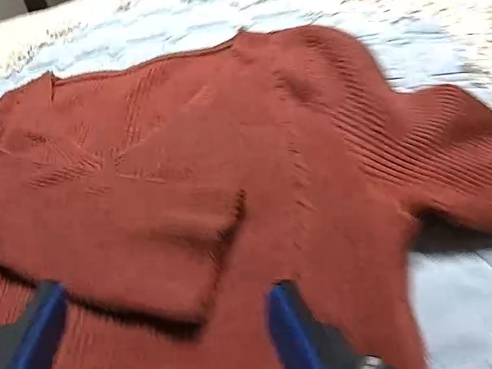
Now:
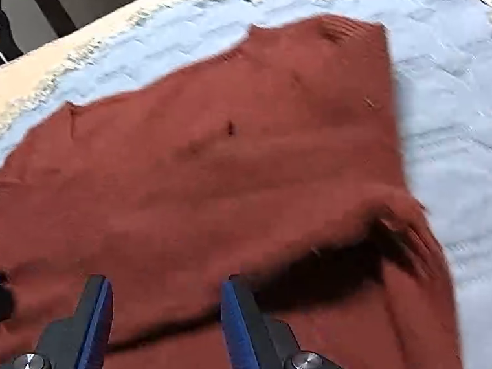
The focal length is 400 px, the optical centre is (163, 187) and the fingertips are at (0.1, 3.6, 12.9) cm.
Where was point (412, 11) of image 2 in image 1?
[389, 37]
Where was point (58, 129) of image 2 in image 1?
[37, 96]
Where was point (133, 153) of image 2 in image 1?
[112, 129]
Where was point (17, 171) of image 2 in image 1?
out of view
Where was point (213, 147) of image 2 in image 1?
[196, 134]
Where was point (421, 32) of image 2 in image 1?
[395, 57]
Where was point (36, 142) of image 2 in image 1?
[13, 106]
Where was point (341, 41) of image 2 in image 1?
[329, 54]
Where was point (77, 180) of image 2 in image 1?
[56, 147]
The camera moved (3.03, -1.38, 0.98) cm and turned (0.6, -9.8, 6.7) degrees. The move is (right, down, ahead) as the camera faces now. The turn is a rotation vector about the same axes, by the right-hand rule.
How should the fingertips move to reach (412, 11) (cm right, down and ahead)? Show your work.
Match in image 1: (389, 37)
Lens distortion: too large to triangulate
Depth: about 21.7 cm
Right of the camera: about 17.2 cm
Down from the camera: about -12.2 cm
From the fingertips = (right, down, depth) - fingertips = (17.2, -12.2, 21.7) - (0.1, 3.6, 12.9) = (17.1, -15.8, 8.8) cm
If I closed now, would that point be between the fingertips? no
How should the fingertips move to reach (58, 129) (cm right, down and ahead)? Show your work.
Match in image 1: (37, 96)
Lens distortion: too large to triangulate
Depth: about 33.8 cm
Right of the camera: about -9.2 cm
Down from the camera: about -5.1 cm
From the fingertips = (right, down, depth) - fingertips = (-9.2, -5.1, 33.8) - (0.1, 3.6, 12.9) = (-9.3, -8.7, 20.9) cm
If I closed now, would that point be between the fingertips? no
